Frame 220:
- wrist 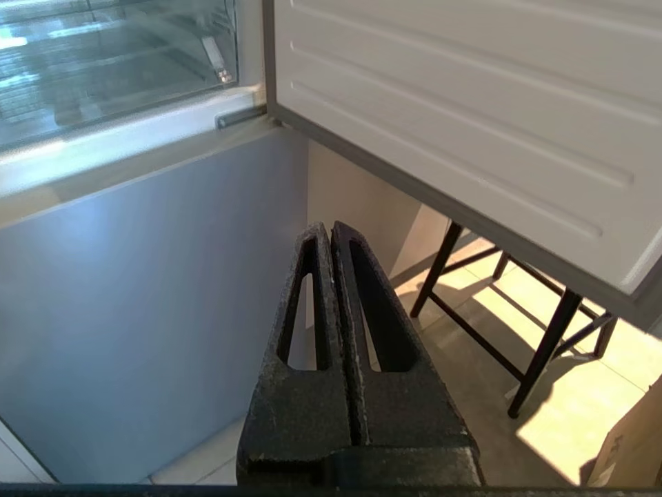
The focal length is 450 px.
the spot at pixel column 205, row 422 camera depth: 1035 millimetres
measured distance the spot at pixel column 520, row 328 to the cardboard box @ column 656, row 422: 547 millimetres
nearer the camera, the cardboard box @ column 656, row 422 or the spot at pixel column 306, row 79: the spot at pixel column 306, row 79
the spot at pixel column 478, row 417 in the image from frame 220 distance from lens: 1219 millimetres
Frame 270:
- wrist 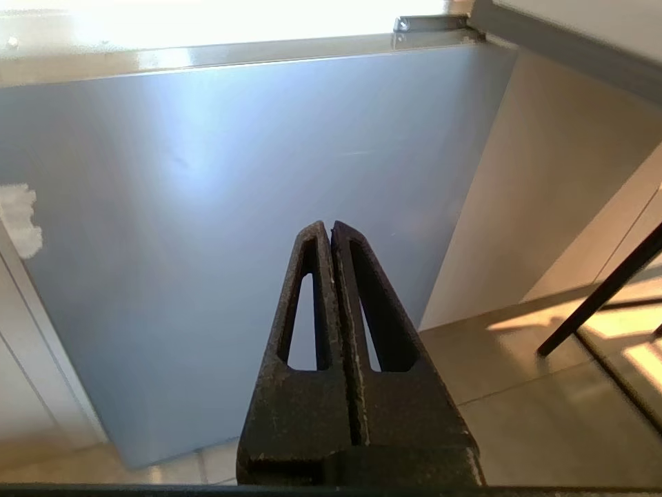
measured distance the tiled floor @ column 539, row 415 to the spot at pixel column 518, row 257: 372 millimetres
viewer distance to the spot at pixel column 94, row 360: 607 millimetres
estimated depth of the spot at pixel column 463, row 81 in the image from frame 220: 437 millimetres
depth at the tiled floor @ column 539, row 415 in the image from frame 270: 1074 millimetres
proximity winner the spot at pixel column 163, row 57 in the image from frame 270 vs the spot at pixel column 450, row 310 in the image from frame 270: the spot at pixel column 163, row 57 in the image from frame 270
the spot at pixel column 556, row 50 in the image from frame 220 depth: 370 millimetres
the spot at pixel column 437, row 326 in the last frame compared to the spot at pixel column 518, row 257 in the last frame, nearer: the spot at pixel column 518, row 257 in the last frame
